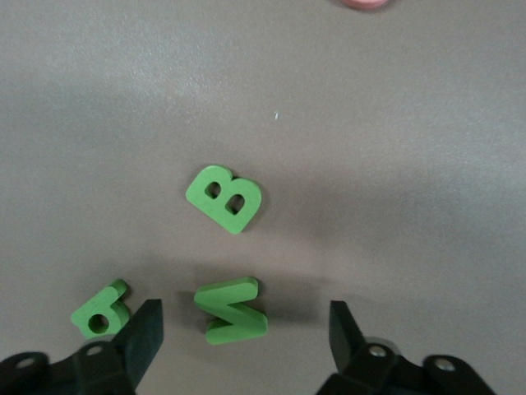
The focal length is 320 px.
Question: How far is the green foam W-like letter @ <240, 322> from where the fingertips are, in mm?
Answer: Around 7 mm.

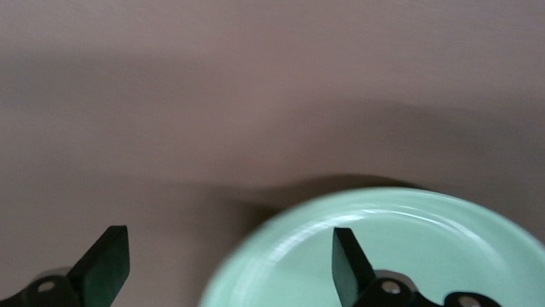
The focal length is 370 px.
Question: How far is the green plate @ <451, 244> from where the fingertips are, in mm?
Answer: Around 123 mm.

